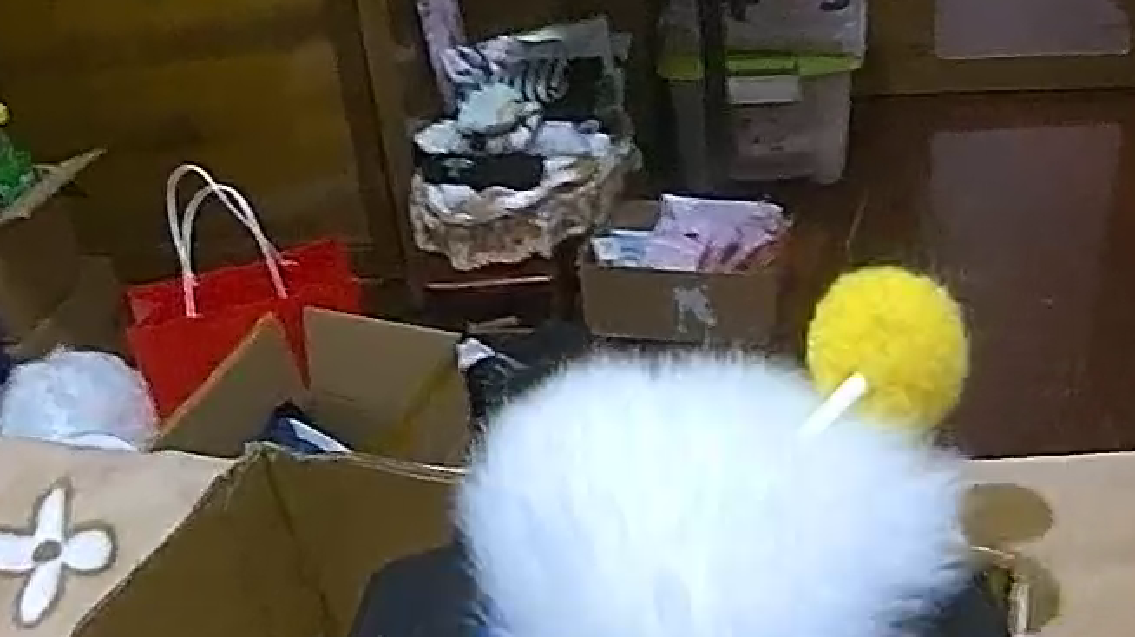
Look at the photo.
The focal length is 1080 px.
Of the yellow ball at <887, 327> and the cardboard box at <627, 302>, the camera is closer to the yellow ball.
The white fluffy plush at <703, 584> and the cardboard box at <627, 302> sit about 121 cm from each other.
The camera is separated from the white fluffy plush at <703, 584> by 8 cm.
